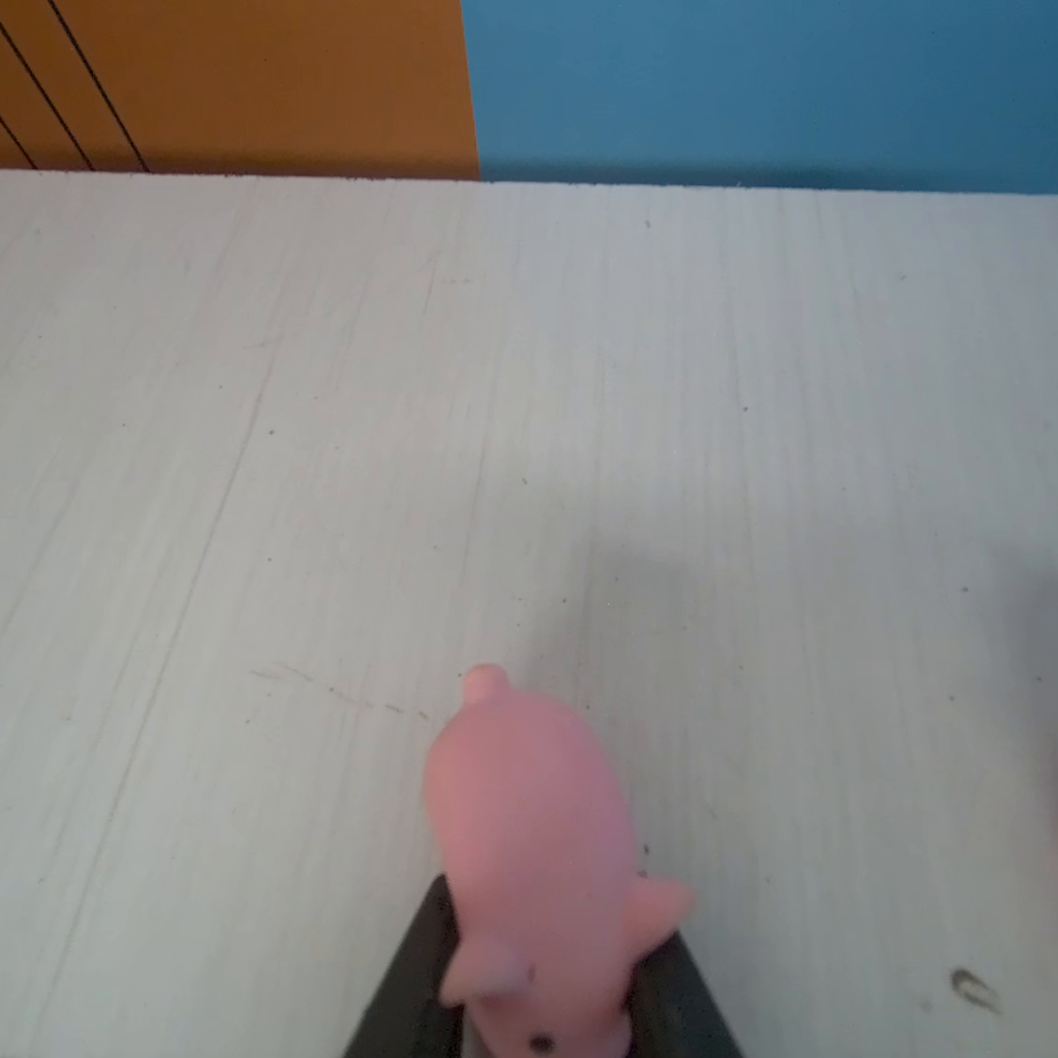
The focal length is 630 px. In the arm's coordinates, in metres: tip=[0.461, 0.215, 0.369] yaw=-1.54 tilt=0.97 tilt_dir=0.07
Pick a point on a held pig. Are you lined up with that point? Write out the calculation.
Held pig: at (540, 879)
Where the gripper would land if lowered vertically: (534, 906)
Gap right in the picture ≈ 0.002 m
Gap up in the picture ≈ 0.003 m
Picture right, in the arm's axes = (cos(yaw), sin(yaw)) = (cos(-1.54), sin(-1.54)) = (0.031, -1.000)
Picture up, in the arm's axes = (-sin(yaw), cos(yaw)) = (1.000, 0.031)
Move = gap right × picture right + gap up × picture up = 0.002 × (0.031, -1.000) + 0.003 × (1.000, 0.031) = (0.003, -0.002) m
Target = tip + move = (0.461, 0.215) + (0.003, -0.002) = (0.464, 0.213) m
Distance to move = √(0.003² + (-0.002)²) = 0.004 m
Lined up (within 0.02 m)? 0.004 < 0.02, so yes
